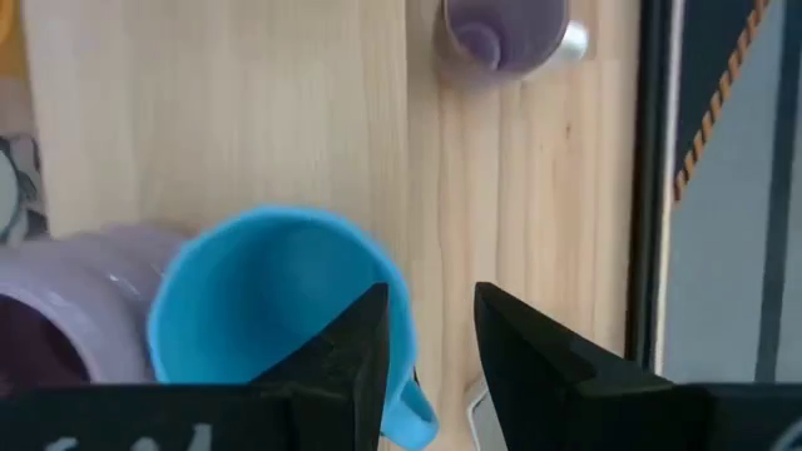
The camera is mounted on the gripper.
To stop the handle seen at (410, 425) from being pushed sideways into the blue mug seen at (221, 321), which side of the handle seen at (410, 425) should a stopper go on, left or right, as the camera sees it?
=> left
Splitting the photo into two halves along a vertical line through the gripper, is the blue mug seen at (221, 321) found in the right or left part?
=> left
